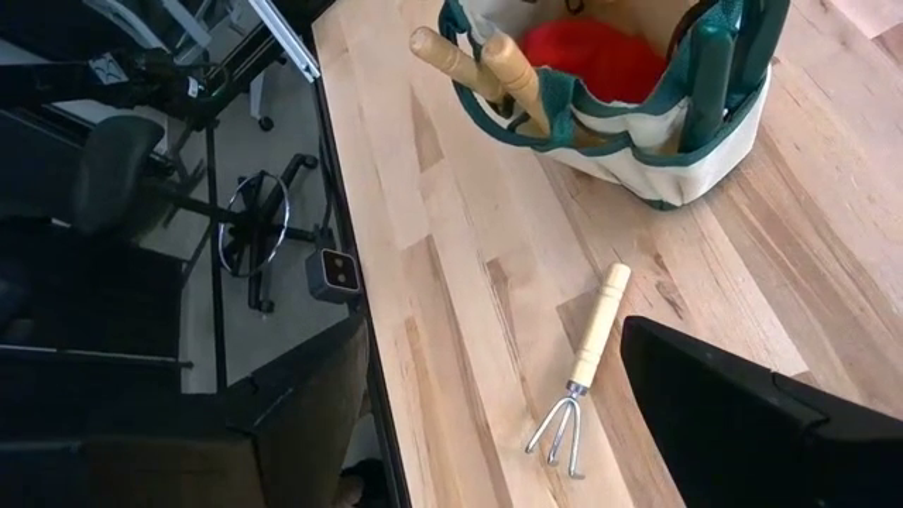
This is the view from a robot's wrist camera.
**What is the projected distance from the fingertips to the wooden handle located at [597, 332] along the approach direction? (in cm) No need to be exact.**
Along where the gripper points, the separation between its tips and the wooden handle located at [597, 332] is 19 centimeters.

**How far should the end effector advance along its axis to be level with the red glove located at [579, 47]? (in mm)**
To be level with the red glove located at [579, 47], the gripper must still advance 261 millimeters.

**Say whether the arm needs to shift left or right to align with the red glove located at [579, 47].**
Relative to my fingers, the red glove located at [579, 47] is on my right.

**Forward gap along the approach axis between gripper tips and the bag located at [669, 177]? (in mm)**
The gripper's remaining advance to be level with the bag located at [669, 177] is 174 millimeters.

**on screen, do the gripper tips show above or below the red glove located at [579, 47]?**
The gripper tips appear below the red glove located at [579, 47] in the image.

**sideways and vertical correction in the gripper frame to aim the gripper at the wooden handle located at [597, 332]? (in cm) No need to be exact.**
The in-plane displacement from the gripper axis to the wooden handle located at [597, 332] amounts to 9 centimeters to the right and 11 centimeters down.

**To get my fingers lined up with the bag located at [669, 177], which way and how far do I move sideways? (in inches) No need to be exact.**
The side-to-side move that centers the gripper on the bag located at [669, 177] is 4 inches to the right.

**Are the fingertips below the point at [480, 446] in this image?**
No.

